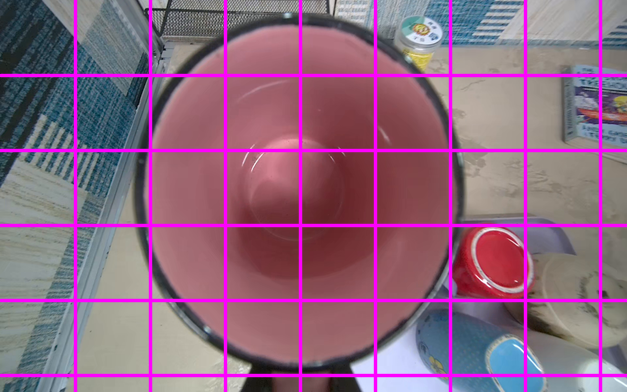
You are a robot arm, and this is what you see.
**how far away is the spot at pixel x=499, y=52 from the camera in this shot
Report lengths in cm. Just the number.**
51.5

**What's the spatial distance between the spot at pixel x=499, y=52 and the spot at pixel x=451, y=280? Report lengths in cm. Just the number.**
54.8

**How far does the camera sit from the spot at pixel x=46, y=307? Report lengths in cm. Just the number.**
32.5

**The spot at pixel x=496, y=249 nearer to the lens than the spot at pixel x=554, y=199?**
Yep.

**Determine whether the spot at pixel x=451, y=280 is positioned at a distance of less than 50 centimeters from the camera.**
Yep.

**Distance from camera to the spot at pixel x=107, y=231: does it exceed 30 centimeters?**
Yep.

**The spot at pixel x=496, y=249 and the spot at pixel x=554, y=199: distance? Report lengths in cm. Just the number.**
24.0

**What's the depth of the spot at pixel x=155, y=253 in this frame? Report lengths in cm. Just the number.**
5.7

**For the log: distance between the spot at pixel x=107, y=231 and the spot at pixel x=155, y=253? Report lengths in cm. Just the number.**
42.8

